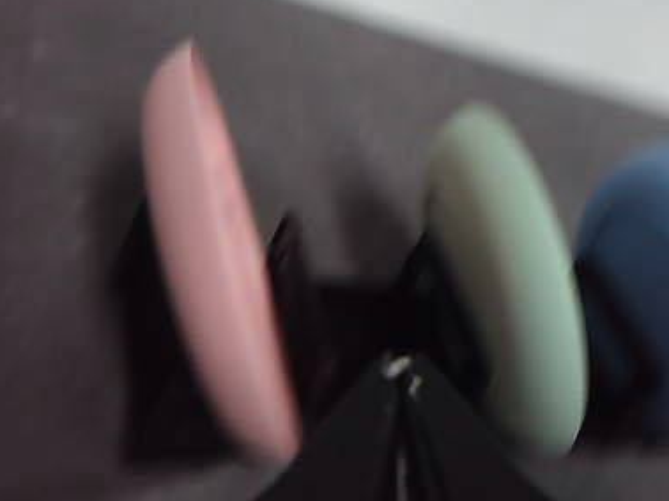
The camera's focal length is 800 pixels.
Question: What distance along the pointing axis separates the jaws from the pink plate at pixel [220, 262]?
Answer: Approx. 15.4 cm.

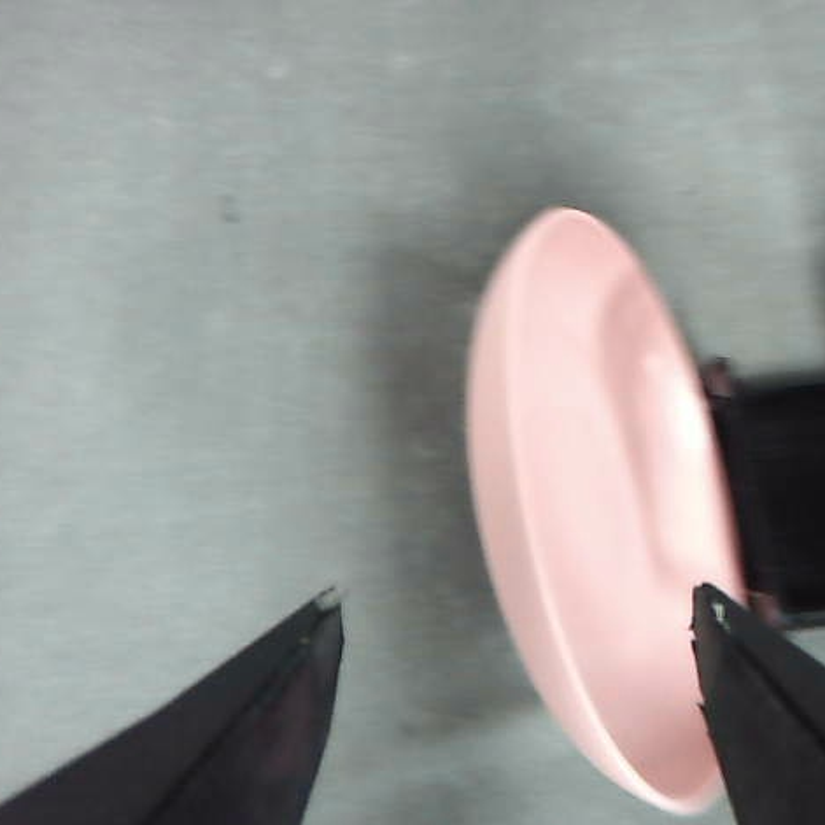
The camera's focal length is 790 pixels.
Question: What distance along the pointing axis separates the jaws from the pink plate at pixel [584, 510]?
Answer: Approx. 16.7 cm.

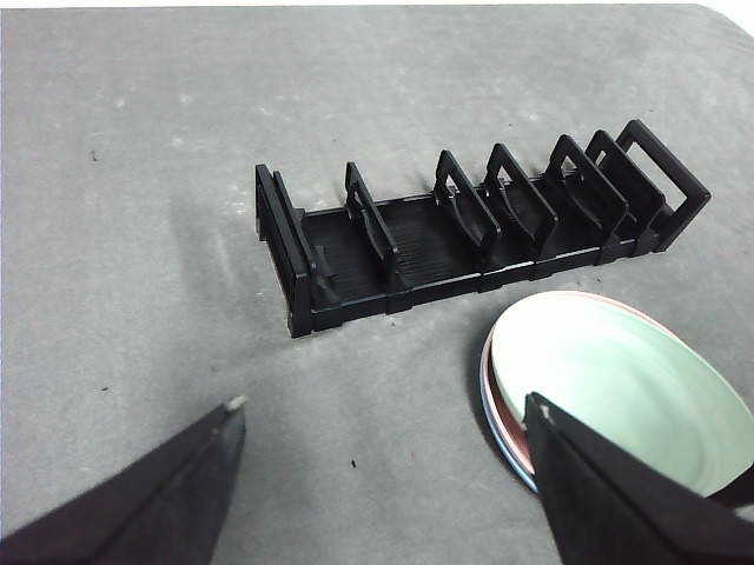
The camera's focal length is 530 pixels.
Question: What distance along the pointing axis separates the jaws from the green plate at pixel [613, 381]?
Answer: Approx. 28.6 cm.

